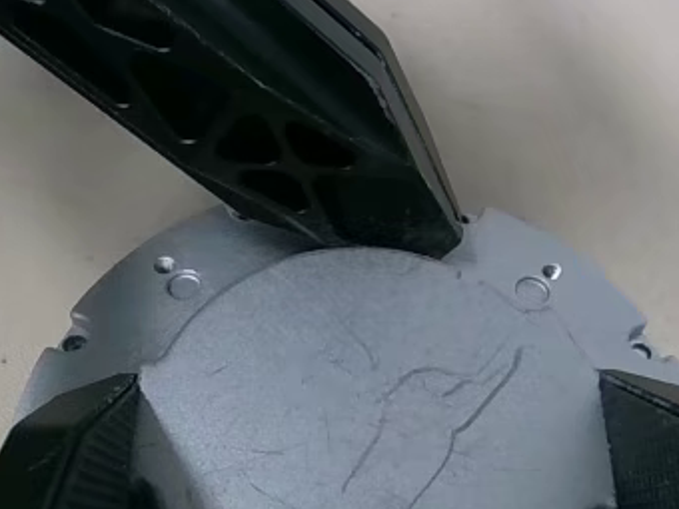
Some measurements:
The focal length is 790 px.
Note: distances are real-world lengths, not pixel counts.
d(the spot at (616, 402), the spot at (124, 466))	2 in
depth to the spot at (124, 466)	3 in
farther item, the spot at (74, 226) vs the spot at (222, 54)	The spot at (74, 226)
